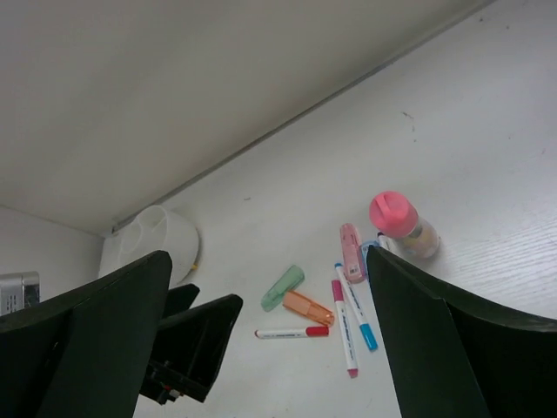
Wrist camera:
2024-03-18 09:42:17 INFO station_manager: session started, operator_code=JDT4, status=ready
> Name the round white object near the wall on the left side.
A white bowl or cup-like container
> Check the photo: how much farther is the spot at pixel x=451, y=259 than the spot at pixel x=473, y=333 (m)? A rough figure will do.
Roughly 0.34 m farther from the camera.
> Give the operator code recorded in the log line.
JDT4
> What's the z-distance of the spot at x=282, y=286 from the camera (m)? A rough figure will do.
The spot at x=282, y=286 sits about 0.52 m away.
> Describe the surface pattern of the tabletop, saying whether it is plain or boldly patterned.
The tabletop is mostly plain and pale, with a few small dark specks or marks.
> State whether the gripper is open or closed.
The gripper is open, with a wide gap between its two dark fingers.
